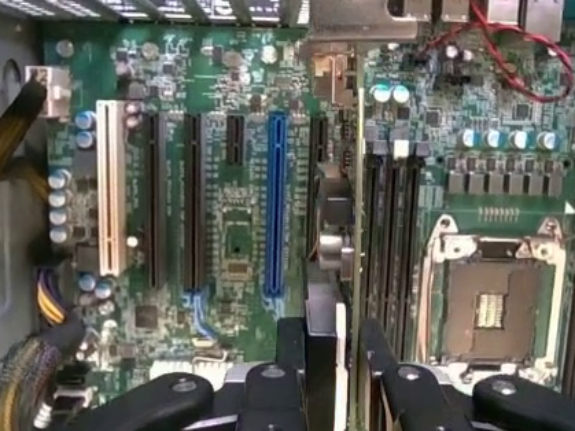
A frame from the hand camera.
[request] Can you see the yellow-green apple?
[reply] No.
[request] Depth estimate for point 44,282, please. (in millimetres) Number only.
[reply] 252
